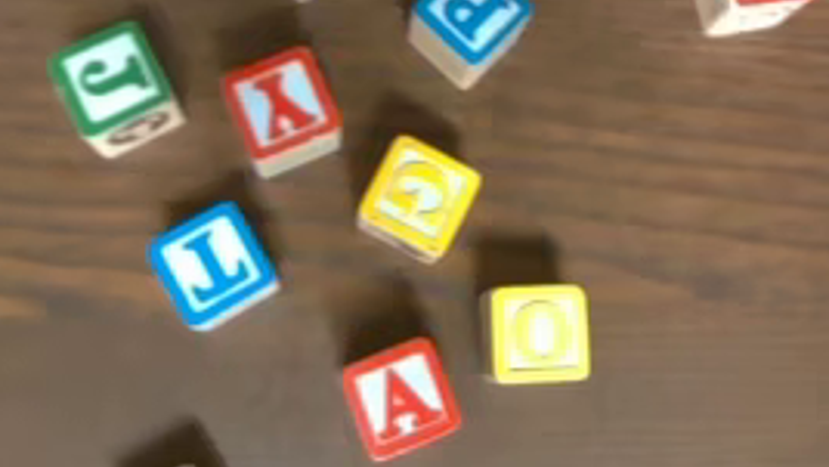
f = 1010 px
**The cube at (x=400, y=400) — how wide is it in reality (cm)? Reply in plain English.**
The cube at (x=400, y=400) is approximately 3.1 centimetres in width.

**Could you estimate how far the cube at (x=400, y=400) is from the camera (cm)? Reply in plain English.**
The camera sees the cube at (x=400, y=400) at a depth of 30.9 centimetres.

